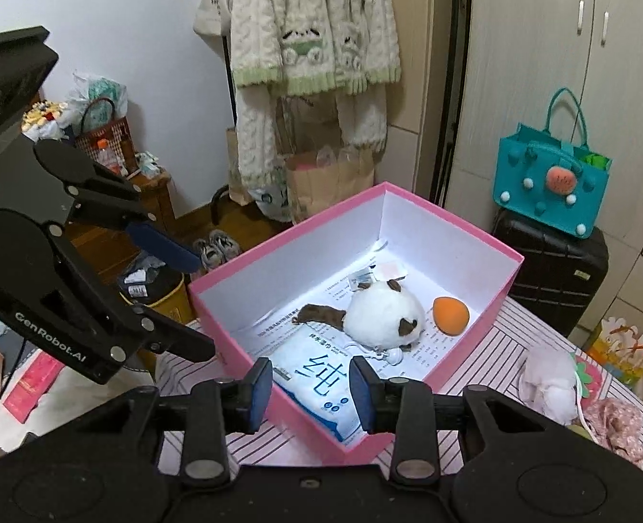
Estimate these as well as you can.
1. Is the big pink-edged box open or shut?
The pink-edged box is open at the top.
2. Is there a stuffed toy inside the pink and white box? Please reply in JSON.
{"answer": "yes"}
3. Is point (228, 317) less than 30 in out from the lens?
yes
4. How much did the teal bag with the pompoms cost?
I can't tell from the photo what the teal bag cost.
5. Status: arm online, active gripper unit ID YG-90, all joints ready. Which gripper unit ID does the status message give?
The status message gives the gripper unit ID as YG-90.
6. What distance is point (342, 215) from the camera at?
Close to 16.6 in.
